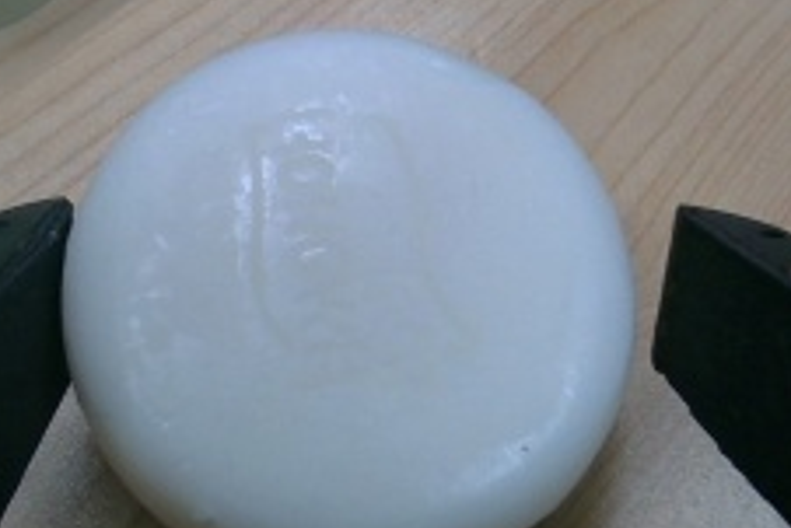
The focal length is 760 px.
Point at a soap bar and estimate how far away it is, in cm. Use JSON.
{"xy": [348, 309], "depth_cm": 7.9}
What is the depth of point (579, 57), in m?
0.136
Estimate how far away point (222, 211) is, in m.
0.083
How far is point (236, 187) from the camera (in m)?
0.084
